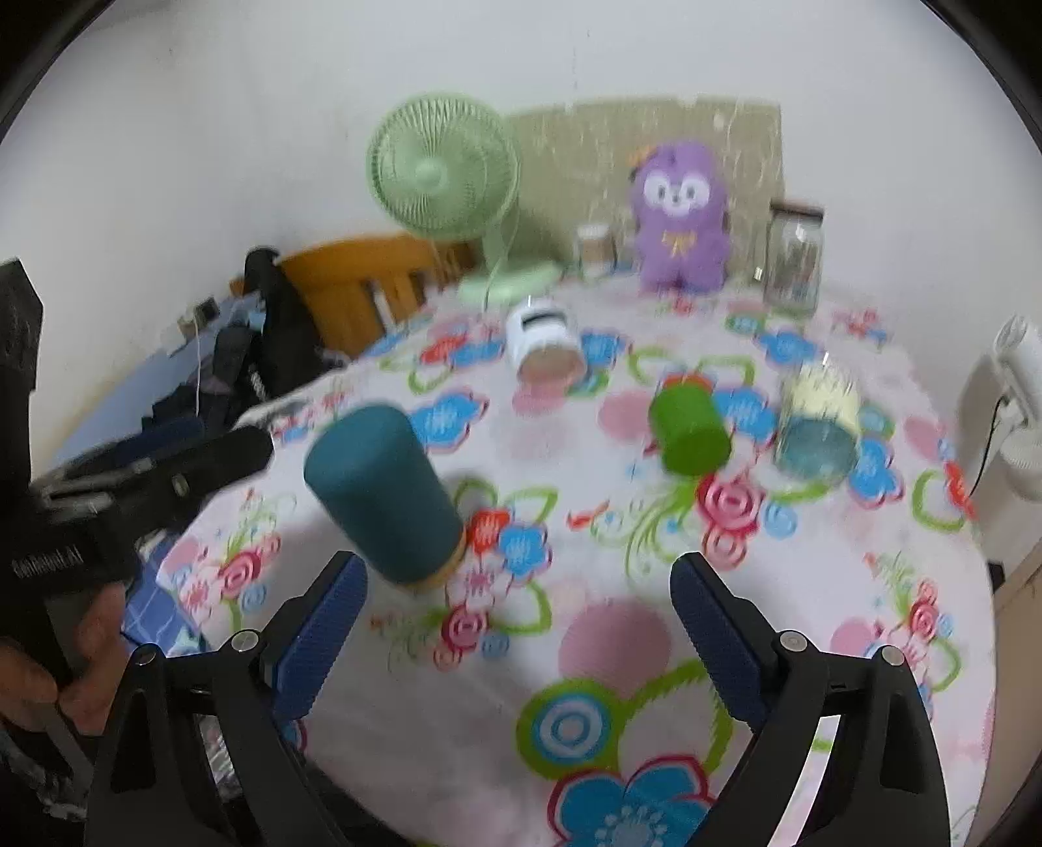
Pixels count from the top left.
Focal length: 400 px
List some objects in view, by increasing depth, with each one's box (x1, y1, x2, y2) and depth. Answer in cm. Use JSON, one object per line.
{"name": "glass jar", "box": [775, 354, 860, 487], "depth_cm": 19.8}
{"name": "green cup", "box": [649, 383, 731, 476], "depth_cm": 23.5}
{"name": "small white jar", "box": [505, 298, 587, 388], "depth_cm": 32.7}
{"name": "glass jar", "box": [764, 201, 824, 317], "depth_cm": 33.6}
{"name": "green fan", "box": [367, 94, 561, 306], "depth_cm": 40.1}
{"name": "purple plush toy", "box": [632, 142, 730, 293], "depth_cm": 42.4}
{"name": "small white jar", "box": [574, 223, 617, 281], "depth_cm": 56.4}
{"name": "wooden chair", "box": [279, 234, 474, 357], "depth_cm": 85.1}
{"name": "black bag", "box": [244, 248, 328, 399], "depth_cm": 90.1}

